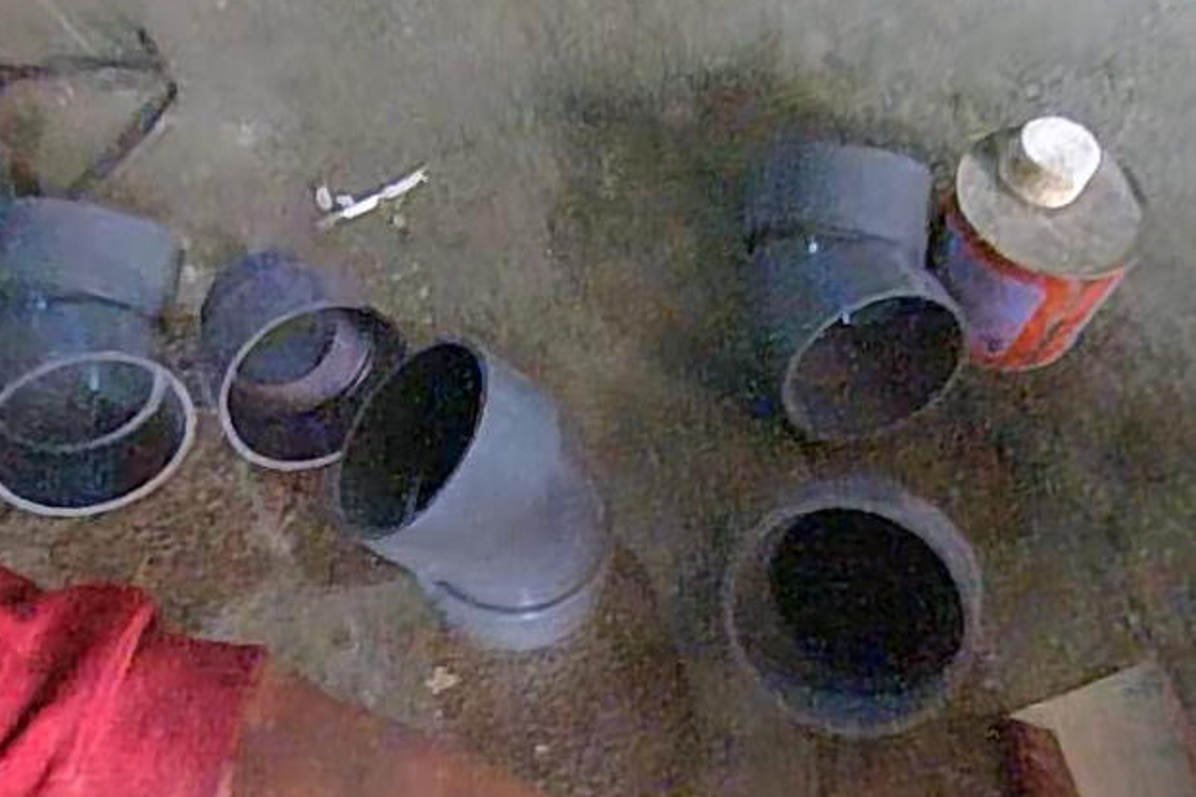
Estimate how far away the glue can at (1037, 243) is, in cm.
61.1
